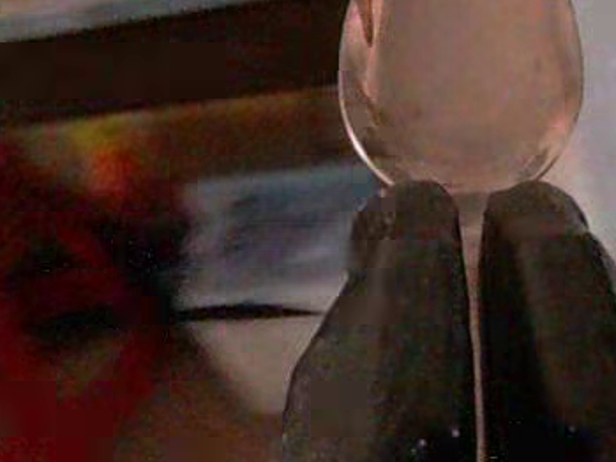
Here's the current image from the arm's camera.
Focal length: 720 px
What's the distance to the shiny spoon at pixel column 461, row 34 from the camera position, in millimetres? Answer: 124
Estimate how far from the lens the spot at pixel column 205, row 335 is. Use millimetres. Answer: 1012
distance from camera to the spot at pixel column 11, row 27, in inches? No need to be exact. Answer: 20
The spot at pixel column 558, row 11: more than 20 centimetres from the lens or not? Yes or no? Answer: No
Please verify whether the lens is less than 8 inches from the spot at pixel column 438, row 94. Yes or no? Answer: Yes
